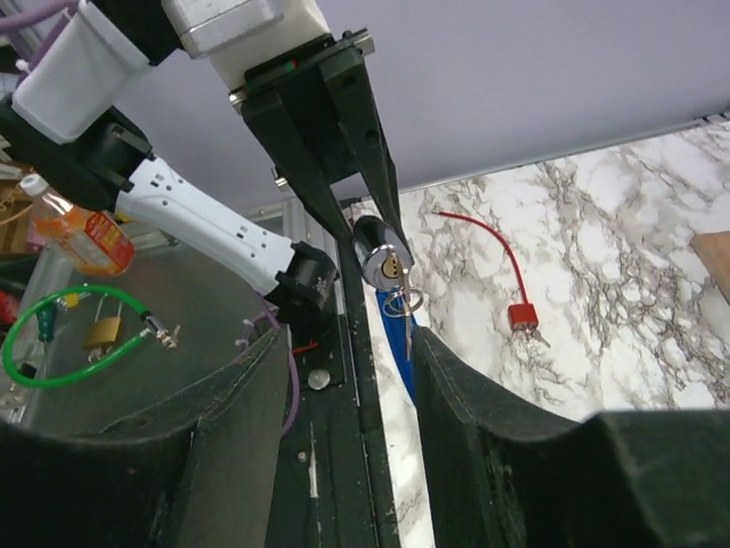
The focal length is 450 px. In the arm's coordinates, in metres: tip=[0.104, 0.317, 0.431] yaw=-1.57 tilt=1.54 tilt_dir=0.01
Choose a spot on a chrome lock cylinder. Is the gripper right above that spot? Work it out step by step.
Chrome lock cylinder: pixel (384, 266)
Where the gripper would land: (428, 536)
Error right in the image ≈ 0.008 m, ignoring height (the point only appears left of the landing spot because of the viewpoint)
Error up in the image ≈ 0.061 m
Image right, in the arm's axes = (cos(yaw), sin(yaw)) = (cos(-1.57), sin(-1.57)) = (0.001, -1.000)
Image up, in the arm's axes = (-sin(yaw), cos(yaw)) = (1.000, 0.001)
Move = error right × image right + error up × image up = 0.008 × (0.001, -1.000) + 0.061 × (1.000, 0.001) = (0.061, -0.008) m
New position = tip + move = (0.104, 0.317) + (0.061, -0.008) = (0.165, 0.309) m
Length of the move = √(0.061² + (-0.008)²) = 0.062 m
Lined up (within 0.02 m)? 0.062 ≥ 0.02, so no
